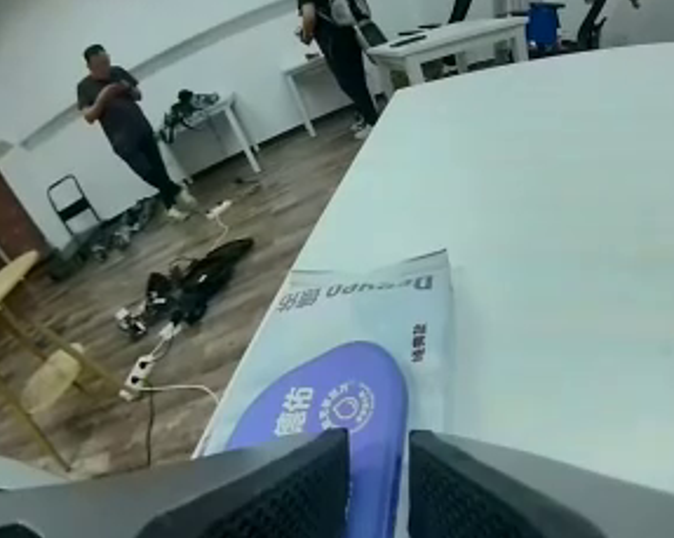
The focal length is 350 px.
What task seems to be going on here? A gripper seems to be reaching for or handling a soft packet on a white table.
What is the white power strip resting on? The wood-look floor
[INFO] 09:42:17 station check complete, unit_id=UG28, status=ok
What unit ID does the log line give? The log line gives the unit ID as UG28.
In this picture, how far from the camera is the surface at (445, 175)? The range from the camera to the surface at (445, 175) is 0.31 m.
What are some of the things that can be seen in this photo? White tables, a packet, two people, chairs, a power strip, cables
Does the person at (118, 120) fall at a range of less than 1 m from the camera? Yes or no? no
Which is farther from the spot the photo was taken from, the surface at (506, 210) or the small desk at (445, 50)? Of the surface at (506, 210) and the small desk at (445, 50), the one farther from the camera is the small desk at (445, 50).
